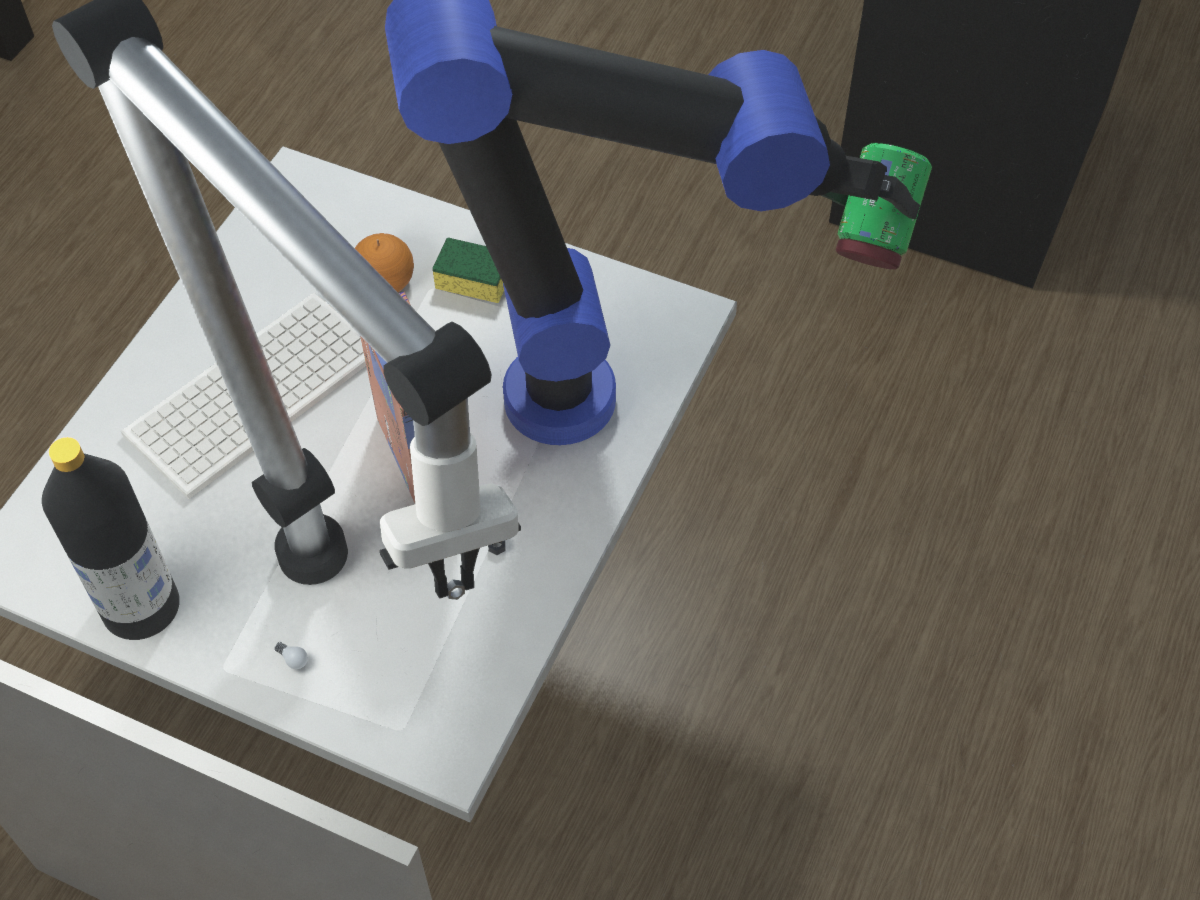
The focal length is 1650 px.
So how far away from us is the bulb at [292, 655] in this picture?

~1.80 m

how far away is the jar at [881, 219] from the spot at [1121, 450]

~1.13 m

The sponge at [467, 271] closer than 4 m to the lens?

Yes

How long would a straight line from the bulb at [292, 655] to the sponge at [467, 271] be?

~0.56 m

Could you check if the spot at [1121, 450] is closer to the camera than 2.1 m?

No

